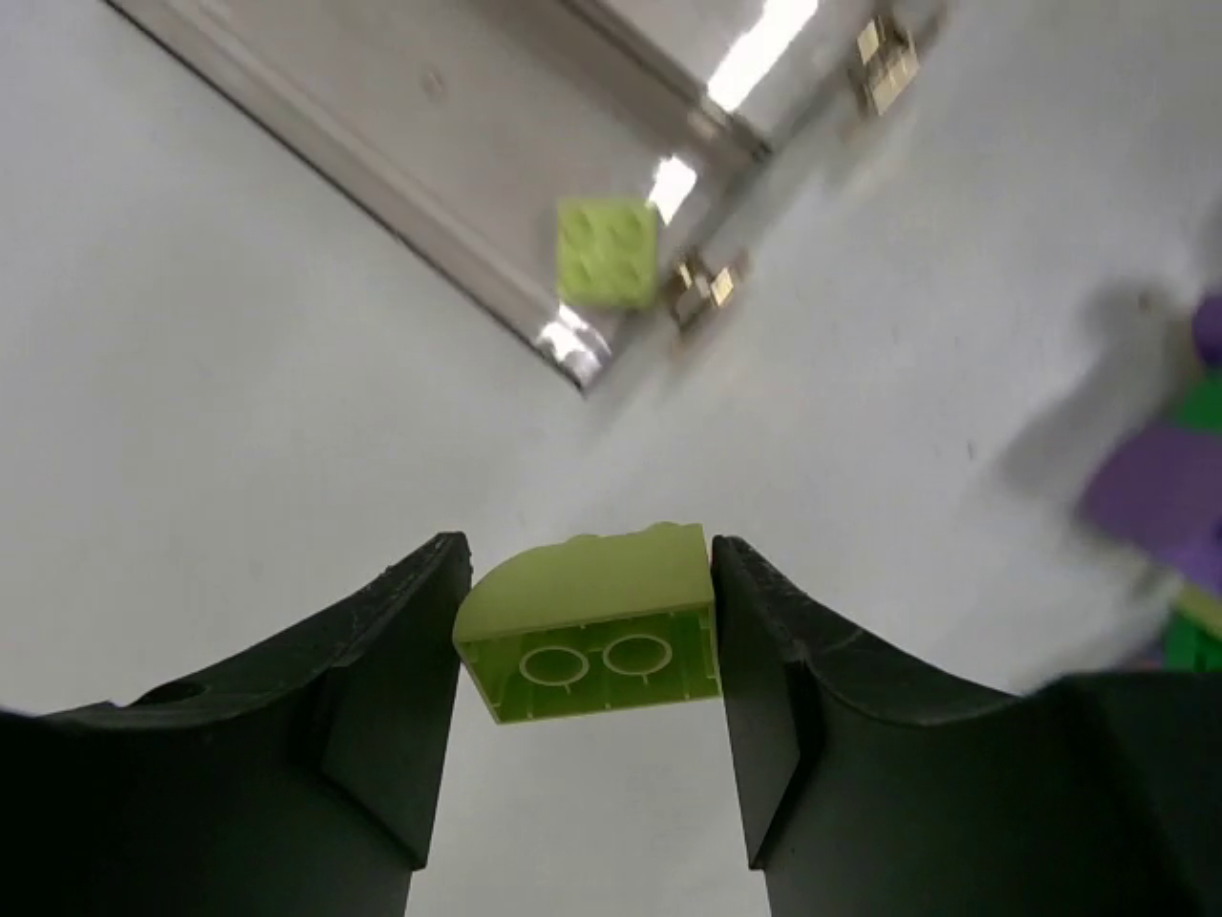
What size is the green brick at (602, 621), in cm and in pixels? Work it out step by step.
Physical size ≈ 4.6 cm
Edges: (454, 641), (712, 607)
Apparent size = √((712 − 454)² + (641 − 607)²) = 260 px
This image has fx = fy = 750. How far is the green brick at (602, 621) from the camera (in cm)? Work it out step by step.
Depth = focal length × physical size ÷ apparent size = 750 × 4.6 ÷ 260 = 13.3 cm
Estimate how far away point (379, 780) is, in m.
0.096
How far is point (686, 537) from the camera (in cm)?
15.0
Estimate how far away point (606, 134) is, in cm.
25.1
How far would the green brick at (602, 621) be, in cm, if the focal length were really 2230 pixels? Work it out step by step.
Depth = focal length × physical size ÷ apparent size = 2230 × 4.6 ÷ 260 = 39.5 cm
